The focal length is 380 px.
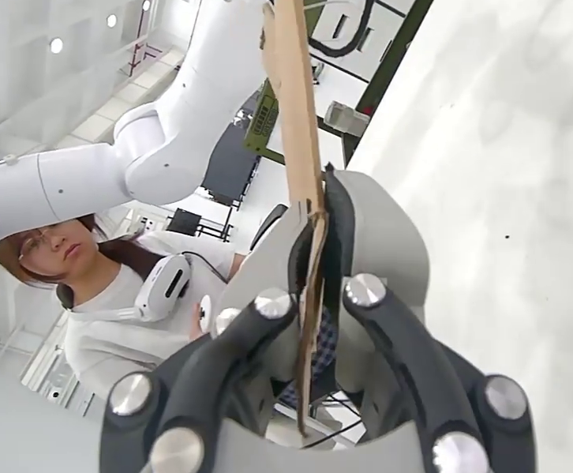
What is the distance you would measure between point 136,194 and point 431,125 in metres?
0.364

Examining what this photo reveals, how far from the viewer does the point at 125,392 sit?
0.247 feet

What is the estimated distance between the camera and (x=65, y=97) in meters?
5.422

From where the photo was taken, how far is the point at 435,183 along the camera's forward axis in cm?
35.3

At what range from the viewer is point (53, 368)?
15.574ft

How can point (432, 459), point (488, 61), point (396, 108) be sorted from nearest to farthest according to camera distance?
point (432, 459) < point (488, 61) < point (396, 108)

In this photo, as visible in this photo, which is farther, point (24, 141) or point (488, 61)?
point (24, 141)

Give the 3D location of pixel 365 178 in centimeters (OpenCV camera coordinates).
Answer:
(2.6, -1.9, 12.1)

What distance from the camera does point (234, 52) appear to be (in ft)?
1.143

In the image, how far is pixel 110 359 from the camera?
882 mm

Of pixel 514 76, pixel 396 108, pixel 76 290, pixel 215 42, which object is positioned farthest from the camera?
pixel 76 290

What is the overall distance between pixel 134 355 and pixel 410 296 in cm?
89.9

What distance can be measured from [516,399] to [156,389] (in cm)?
6.8

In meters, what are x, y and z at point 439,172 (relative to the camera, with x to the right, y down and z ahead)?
(0.151, -0.063, 0.351)

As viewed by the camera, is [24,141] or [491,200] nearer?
[491,200]

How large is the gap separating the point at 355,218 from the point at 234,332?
4.5 centimetres

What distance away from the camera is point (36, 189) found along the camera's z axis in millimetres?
471

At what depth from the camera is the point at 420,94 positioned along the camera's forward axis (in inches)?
16.91

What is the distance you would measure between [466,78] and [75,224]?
2.682ft

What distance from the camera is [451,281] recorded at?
0.295 m

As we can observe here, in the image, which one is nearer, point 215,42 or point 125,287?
point 215,42

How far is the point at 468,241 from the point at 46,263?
2.687 ft

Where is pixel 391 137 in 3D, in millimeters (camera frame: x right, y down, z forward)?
(143, -135, 490)
